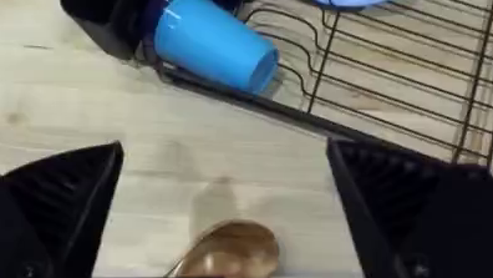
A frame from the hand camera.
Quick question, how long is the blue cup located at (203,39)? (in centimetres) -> 13.3cm
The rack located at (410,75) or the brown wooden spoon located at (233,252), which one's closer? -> The brown wooden spoon
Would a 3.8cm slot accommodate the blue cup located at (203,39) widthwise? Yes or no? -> No
